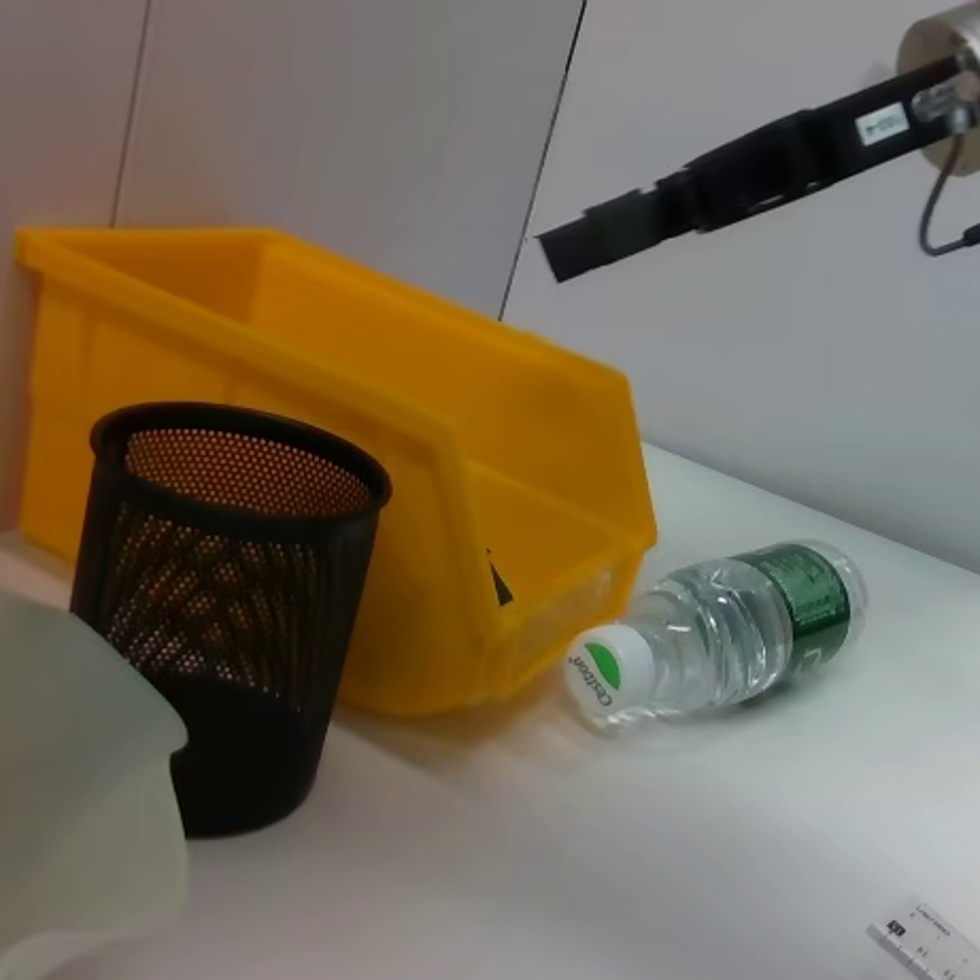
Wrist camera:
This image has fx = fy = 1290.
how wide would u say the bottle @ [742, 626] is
59 mm
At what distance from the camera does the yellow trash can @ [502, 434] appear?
551 mm
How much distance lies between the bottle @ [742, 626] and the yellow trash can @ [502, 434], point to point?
131 mm
